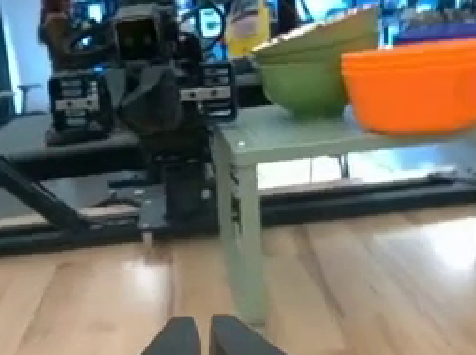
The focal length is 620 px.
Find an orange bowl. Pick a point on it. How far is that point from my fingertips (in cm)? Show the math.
Where the fingertips would meet: at (207, 341), depth ≈ 10.9 cm
Orange bowl: at (418, 100), depth ≈ 45.8 cm
Ahead = object depth − fingertip depth = 45.8 − 10.9 = 34.9 cm
Right of the fingertips ≈ 19.3 cm
Down from the fingertips ≈ -12.1 cm
Straight-line distance = √(ahead² + right² + down²) = √(34.9² + 19.3² + (-12.1)²) = 41.7 cm
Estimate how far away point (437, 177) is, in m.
0.78
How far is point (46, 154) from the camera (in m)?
1.10
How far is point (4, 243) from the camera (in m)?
0.77
